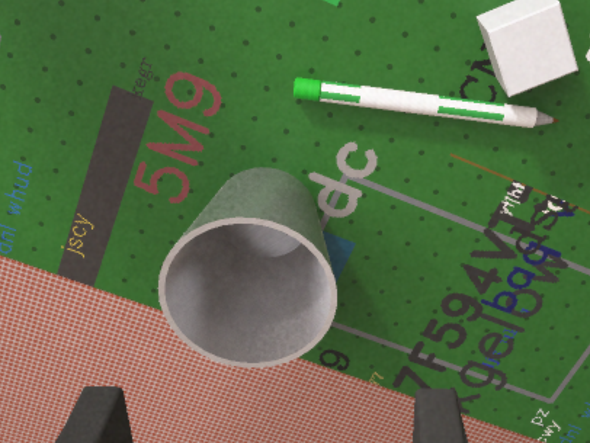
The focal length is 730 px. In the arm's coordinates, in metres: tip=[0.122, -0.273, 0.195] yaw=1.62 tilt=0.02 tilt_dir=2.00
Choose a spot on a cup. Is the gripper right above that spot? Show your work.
Cup: at (252, 273)
Where the gripper would land: (313, 82)
Error right in the image ≈ -0.036 m
Error up in the image ≈ -0.105 m
Image right, in the arm's axes = (cos(yaw), sin(yaw)) = (cos(1.62), sin(1.62)) = (-0.049, 0.999)
Image up, in the arm's axes = (-sin(yaw), cos(yaw)) = (-0.999, -0.049)
Move = error right × image right + error up × image up = -0.036 × (-0.049, 0.999) + (-0.105) × (-0.999, -0.049) = (0.107, -0.031) m
Target = tip + move = (0.122, -0.273) + (0.107, -0.031) = (0.229, -0.304) m
Length of the move = √(0.107² + (-0.031)²) = 0.111 m
Lined up (within 0.02 m)? 0.111 ≥ 0.02, so no
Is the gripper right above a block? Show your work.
Block: at (528, 42)
Where the gripper would land: (313, 82)
Error right in the image ≈ 0.098 m
Error up in the image ≈ 0.025 m
Image right, in the arm's axes = (cos(yaw), sin(yaw)) = (cos(1.62), sin(1.62)) = (-0.049, 0.999)
Image up, in the arm's axes = (-sin(yaw), cos(yaw)) = (-0.999, -0.049)
Move = error right × image right + error up × image up = 0.098 × (-0.049, 0.999) + 0.025 × (-0.999, -0.049) = (-0.030, 0.097) m
Target = tip + move = (0.122, -0.273) + (-0.030, 0.097) = (0.092, -0.176) m
Length of the move = √((-0.030)² + 0.097²) = 0.102 m
Lined up (within 0.02 m)? 0.102 ≥ 0.02, so no
